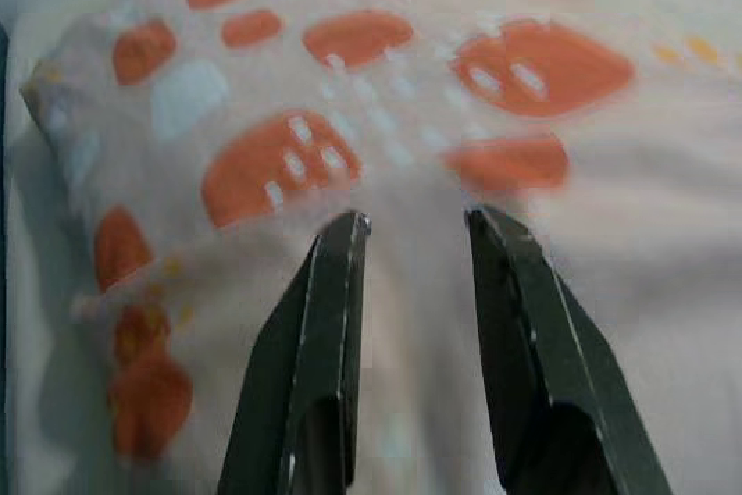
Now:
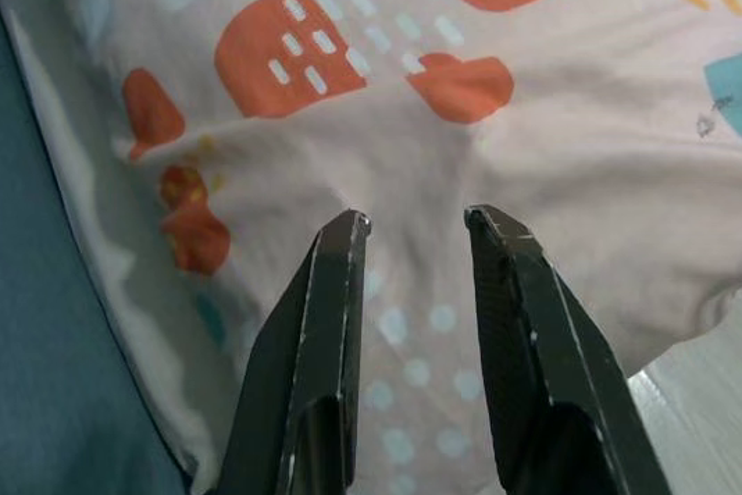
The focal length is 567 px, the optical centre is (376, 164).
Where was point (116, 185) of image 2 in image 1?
[74, 366]
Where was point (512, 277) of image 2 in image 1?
on the gripper
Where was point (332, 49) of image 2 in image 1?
[342, 165]
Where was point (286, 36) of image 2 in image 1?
[289, 156]
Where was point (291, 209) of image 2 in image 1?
hidden
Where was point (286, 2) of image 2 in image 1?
[292, 121]
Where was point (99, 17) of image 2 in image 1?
[87, 160]
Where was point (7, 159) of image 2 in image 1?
out of view
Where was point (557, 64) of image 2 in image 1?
[628, 165]
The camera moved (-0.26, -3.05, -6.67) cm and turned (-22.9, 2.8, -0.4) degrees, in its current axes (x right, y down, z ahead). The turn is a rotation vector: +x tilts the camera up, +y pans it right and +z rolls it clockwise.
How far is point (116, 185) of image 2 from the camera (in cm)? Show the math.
Same point in image 1: (74, 366)
Lens distortion: small
With the camera's turn undone = (74, 366) rotated by (22.9, -2.8, 0.4) degrees = (55, 131)
Disparity in x = 55 - 116 = -61 px
Pixels from centre = 55 - 376 = -321 px
Depth = (focal length * move right - pixels from centre * move ahead) / disparity = (567 * (-0.26) - (-321) * (-6.67)) / (-61) = (-147.42 - 2141.07) / (-61) = -2288.49 / (-61) = 37.5 cm
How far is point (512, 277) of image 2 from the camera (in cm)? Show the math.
Same point in image 1: it moves with the camera, so can't triangulate
Depth by eye ≈ 8.4 cm
